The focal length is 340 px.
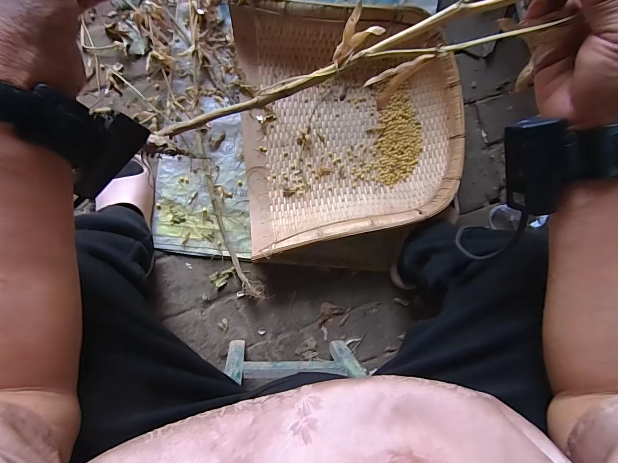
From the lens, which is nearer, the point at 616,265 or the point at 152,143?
the point at 616,265

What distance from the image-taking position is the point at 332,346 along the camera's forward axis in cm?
71.8

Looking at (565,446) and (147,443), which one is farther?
(565,446)

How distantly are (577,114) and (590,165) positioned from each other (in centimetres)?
3.7

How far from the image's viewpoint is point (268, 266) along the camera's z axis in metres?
0.70

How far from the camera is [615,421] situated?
0.23 m

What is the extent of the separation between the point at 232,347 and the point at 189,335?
9.4 centimetres

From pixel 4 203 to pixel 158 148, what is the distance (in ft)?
0.61

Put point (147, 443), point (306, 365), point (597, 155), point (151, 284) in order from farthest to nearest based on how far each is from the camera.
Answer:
point (151, 284)
point (306, 365)
point (597, 155)
point (147, 443)

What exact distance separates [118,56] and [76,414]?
2.232ft

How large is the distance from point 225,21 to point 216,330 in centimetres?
64.2

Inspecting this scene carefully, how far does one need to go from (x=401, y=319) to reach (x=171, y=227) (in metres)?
0.53

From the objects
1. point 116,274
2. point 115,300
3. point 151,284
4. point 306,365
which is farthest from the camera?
point 151,284

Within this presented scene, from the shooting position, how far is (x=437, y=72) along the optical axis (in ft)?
2.25

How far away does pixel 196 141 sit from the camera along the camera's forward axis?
66.6cm

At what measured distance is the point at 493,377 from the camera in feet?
1.09

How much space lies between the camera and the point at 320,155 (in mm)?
710

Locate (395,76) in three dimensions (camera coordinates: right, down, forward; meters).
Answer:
(0.072, -0.129, 0.279)

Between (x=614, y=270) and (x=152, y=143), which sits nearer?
(x=614, y=270)

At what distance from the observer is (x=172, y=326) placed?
0.68 metres

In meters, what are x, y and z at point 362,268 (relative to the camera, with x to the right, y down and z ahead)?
(0.115, 0.080, 0.735)

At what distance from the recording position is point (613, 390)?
0.791 feet

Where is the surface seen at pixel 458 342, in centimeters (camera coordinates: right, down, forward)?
(15.9, 11.8, 36.5)
